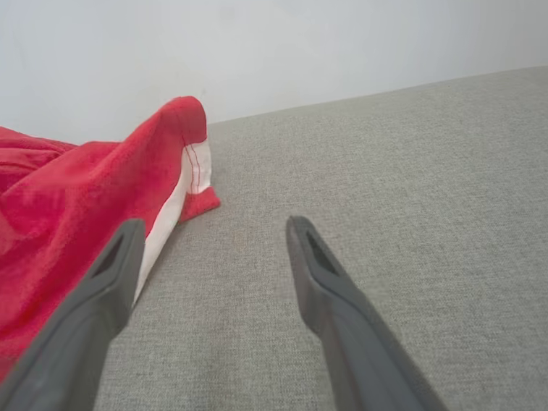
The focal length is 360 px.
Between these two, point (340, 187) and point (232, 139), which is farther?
point (232, 139)

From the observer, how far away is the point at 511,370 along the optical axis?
0.490ft

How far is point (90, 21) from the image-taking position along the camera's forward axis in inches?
19.83

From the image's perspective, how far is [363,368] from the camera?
0.216ft

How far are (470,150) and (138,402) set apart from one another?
275mm

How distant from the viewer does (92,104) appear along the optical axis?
56.9 centimetres

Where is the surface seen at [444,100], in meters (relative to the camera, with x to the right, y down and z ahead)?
(0.167, -0.102, 0.367)

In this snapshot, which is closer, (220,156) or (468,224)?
(468,224)

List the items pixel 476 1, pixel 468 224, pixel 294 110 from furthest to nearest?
pixel 476 1, pixel 294 110, pixel 468 224

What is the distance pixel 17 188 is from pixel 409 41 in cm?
53.9

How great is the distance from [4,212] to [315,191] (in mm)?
202

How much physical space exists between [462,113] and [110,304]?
0.343 meters

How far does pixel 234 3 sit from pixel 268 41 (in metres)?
0.070

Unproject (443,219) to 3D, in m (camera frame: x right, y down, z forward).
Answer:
(0.100, 0.009, 0.220)

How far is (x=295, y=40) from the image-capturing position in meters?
0.532

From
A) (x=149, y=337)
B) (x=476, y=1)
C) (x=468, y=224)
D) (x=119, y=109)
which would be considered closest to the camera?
(x=149, y=337)

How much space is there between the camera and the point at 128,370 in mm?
165

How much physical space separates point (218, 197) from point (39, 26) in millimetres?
478

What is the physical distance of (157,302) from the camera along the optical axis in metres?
0.195

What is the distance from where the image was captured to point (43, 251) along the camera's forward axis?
0.189 metres

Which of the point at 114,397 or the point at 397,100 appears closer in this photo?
the point at 114,397

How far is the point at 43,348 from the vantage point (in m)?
0.060

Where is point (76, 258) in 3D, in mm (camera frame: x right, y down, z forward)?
(-115, 31, 191)
